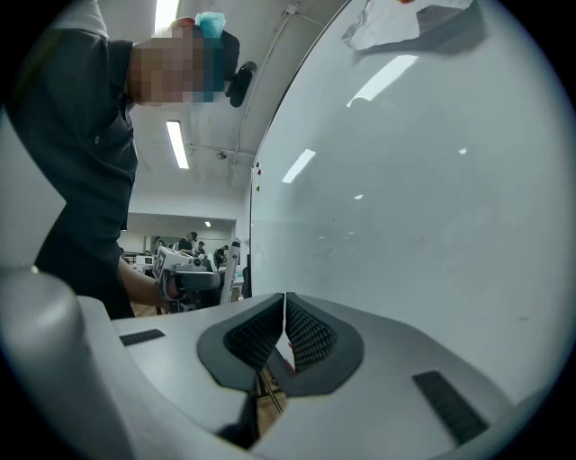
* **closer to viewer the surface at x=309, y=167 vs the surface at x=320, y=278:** the surface at x=320, y=278
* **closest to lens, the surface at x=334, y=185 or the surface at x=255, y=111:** the surface at x=334, y=185
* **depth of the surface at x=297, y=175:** 28.6 cm
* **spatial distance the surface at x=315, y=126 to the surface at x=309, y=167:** 8.3 cm
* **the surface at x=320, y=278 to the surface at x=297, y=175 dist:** 21.4 cm
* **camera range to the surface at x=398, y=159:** 10.0 cm
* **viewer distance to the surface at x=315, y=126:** 22.0 cm
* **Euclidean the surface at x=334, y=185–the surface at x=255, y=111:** 220.6 cm
